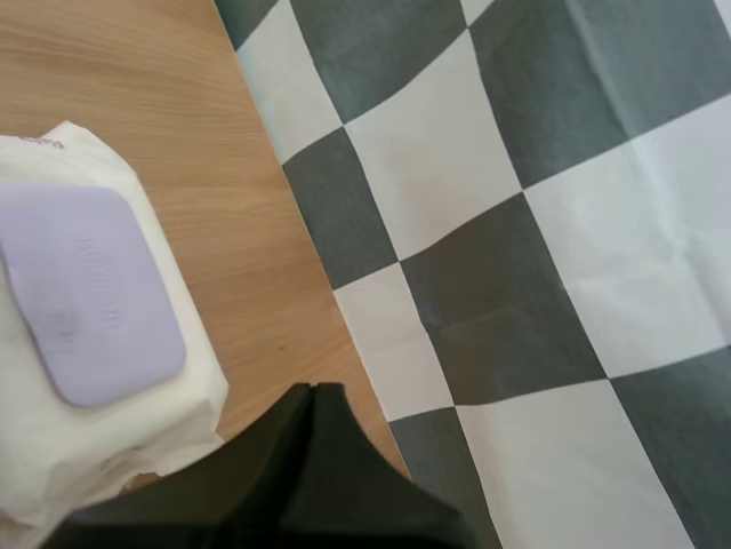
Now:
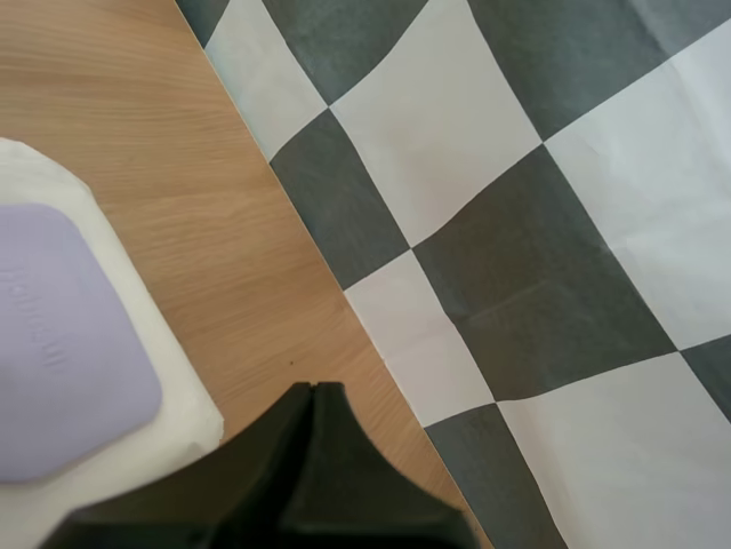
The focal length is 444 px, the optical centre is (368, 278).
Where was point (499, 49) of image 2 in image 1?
[498, 106]
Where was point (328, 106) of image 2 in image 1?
[343, 125]
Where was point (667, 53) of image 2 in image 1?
[628, 135]
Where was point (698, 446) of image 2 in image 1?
[614, 460]
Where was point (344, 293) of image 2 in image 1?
[333, 292]
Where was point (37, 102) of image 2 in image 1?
[91, 89]
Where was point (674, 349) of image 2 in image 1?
[605, 377]
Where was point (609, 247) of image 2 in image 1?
[564, 286]
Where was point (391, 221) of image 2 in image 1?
[384, 235]
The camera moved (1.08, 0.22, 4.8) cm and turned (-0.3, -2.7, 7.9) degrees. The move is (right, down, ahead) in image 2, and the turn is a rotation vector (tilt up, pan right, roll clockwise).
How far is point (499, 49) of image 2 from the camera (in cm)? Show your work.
Same point in image 1: (498, 106)
Lens distortion: small
With the camera's turn undone = (498, 106) rotated by (0.3, 2.7, -7.9) degrees = (496, 83)
Disparity in y = 83 - 49 = 34 px
Pixels from centre = 83 - 278 = -195 px
Depth = (focal length * move down - pixels from centre * move ahead) / disparity = (444 * 0.22 - (-195) * 4.8) / 34 = (97.68 - (-936)) / 34 = 1033.68 / 34 = 30.4 cm
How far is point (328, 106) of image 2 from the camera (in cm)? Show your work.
Same point in image 1: (343, 125)
Lens distortion: small
With the camera's turn undone = (343, 125) rotated by (0.3, 2.7, -7.9) degrees = (343, 126)
Disparity in y = 126 - 106 = 20 px
Pixels from centre = 126 - 278 = -152 px
Depth = (focal length * move down - pixels from centre * move ahead) / disparity = (444 * 0.22 - (-152) * 4.8) / 20 = (97.68 - (-729.6)) / 20 = 827.28 / 20 = 41.4 cm
